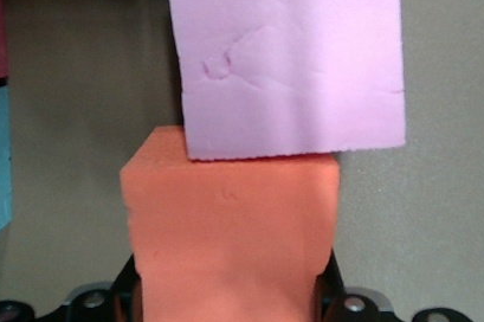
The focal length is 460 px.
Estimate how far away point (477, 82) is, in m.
0.177
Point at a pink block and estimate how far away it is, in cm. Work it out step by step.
Location: (291, 42)
Opposite edges: (174, 39), (401, 23)
Size in pixels = √((401 − 174)² + (39 − 23)²) = 228 px
Real size ≈ 5.8 cm
Distance from the camera = focal length × real size ÷ size in pixels = 460 × 5.8 ÷ 228 = 11.7 cm
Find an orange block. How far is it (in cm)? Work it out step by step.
Location: (228, 248)
Opposite edges: (134, 253), (332, 243)
Size in pixels = √((332 − 134)² + (253 − 243)²) = 198 px
Real size ≈ 5.4 cm
Distance from the camera = focal length × real size ÷ size in pixels = 460 × 5.4 ÷ 198 = 12.5 cm
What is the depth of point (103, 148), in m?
0.185
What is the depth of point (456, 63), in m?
0.176
